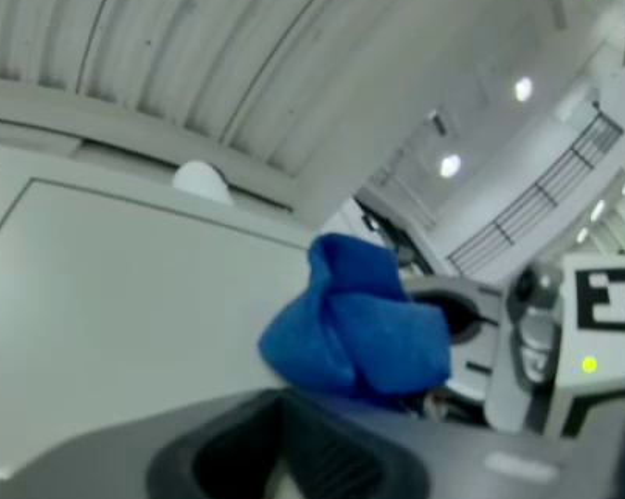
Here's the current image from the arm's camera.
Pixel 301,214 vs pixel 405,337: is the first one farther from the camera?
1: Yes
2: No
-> 1
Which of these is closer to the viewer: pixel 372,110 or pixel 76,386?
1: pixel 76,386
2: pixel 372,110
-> 1
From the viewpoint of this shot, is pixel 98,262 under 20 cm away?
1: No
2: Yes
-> 2
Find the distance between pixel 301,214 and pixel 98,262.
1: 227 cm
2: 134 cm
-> 2
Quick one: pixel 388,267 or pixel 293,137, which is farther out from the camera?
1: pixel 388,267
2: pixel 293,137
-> 2
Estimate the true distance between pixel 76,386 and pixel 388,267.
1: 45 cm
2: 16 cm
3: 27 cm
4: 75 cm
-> 2
